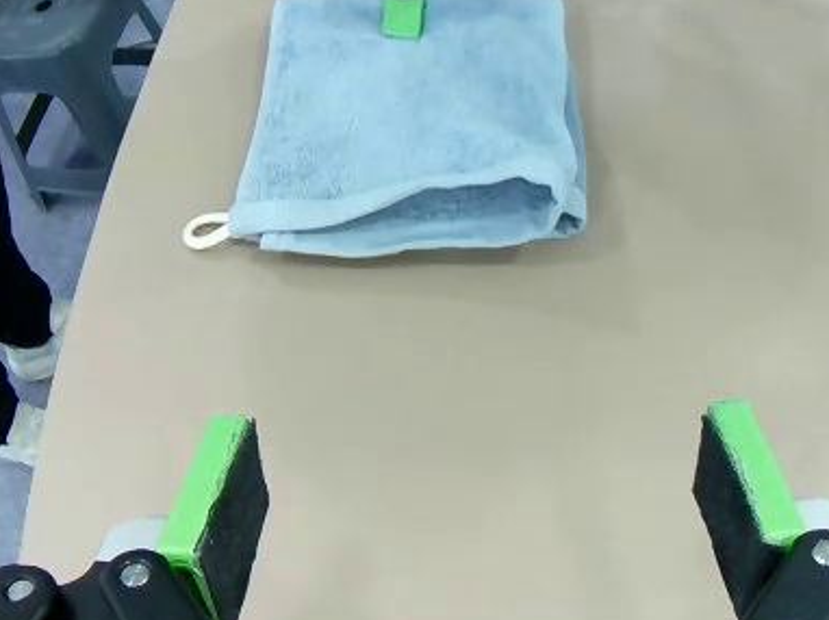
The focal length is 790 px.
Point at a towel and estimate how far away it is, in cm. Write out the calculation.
Position in the image: (419, 124)
Opposite edges: (255, 127), (578, 115)
Size in pixels = √((578 − 255)² + (127 − 115)²) = 323 px
Physical size ≈ 18.3 cm
Depth = focal length × physical size ÷ size in pixels = 790 × 18.3 ÷ 323 = 44.8 cm
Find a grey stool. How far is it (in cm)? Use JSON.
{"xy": [57, 37], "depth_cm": 116.0}
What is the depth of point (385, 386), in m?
0.355
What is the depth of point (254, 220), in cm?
39.2
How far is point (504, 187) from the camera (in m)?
0.407
